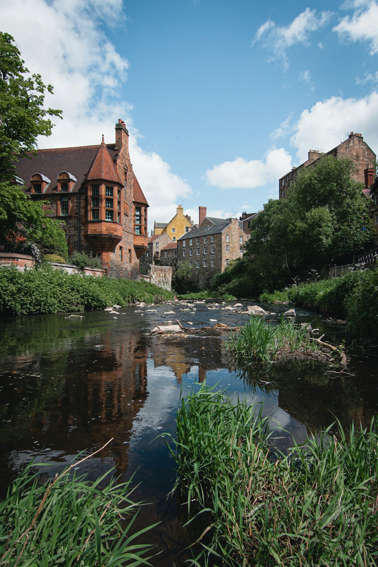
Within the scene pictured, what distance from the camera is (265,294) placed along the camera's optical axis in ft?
101

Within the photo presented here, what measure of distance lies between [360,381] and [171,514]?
4.01 m

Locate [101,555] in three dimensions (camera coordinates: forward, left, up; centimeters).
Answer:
(154, 43, -134)

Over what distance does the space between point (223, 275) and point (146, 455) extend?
1919 inches

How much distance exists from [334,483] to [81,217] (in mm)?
28019

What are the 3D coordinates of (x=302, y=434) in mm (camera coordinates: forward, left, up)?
(3215, -1170, -1557)

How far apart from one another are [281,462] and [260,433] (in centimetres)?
33

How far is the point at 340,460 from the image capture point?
2236mm

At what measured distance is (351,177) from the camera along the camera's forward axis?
39.9 metres

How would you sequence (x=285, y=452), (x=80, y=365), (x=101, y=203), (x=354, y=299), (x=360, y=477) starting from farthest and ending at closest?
1. (x=101, y=203)
2. (x=354, y=299)
3. (x=80, y=365)
4. (x=285, y=452)
5. (x=360, y=477)

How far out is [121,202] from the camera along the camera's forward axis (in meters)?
28.3

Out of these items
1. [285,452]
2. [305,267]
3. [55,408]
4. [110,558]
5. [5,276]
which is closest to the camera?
[110,558]

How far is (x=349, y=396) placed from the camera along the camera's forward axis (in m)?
4.35

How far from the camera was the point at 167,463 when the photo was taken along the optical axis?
275 cm

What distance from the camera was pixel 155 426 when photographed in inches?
134

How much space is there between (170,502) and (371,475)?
4.74 feet

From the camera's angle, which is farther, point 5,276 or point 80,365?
point 5,276

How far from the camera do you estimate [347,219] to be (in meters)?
29.5

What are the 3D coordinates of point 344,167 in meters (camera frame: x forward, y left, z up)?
(29.47, -14.77, 10.98)

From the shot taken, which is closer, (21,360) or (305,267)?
(21,360)

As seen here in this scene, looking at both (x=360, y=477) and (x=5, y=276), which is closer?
(x=360, y=477)

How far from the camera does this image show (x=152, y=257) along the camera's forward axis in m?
67.5

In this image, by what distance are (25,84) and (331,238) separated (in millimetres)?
25694
